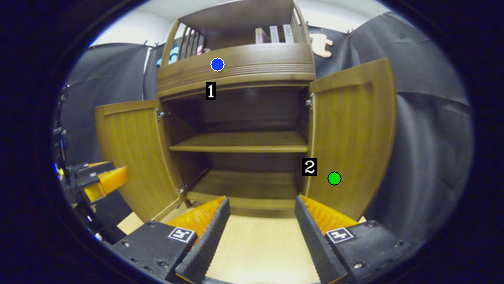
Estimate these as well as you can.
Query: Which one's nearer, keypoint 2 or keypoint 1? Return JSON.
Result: {"result": "keypoint 2"}
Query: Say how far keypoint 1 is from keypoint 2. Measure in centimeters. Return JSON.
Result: {"result_cm": 47.4}
